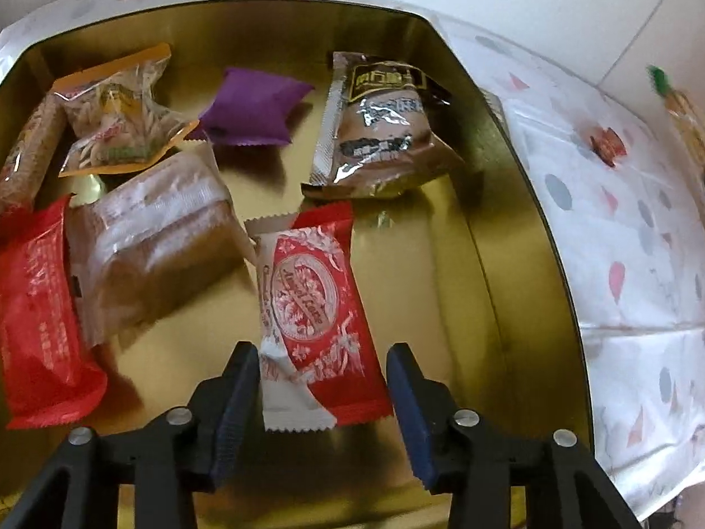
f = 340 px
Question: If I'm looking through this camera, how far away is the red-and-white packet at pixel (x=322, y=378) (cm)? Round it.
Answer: 12 centimetres

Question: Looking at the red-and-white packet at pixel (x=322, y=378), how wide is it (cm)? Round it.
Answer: 4 centimetres

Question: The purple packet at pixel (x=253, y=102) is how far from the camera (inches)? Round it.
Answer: 6 inches

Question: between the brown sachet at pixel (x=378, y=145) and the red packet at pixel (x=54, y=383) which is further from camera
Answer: The brown sachet

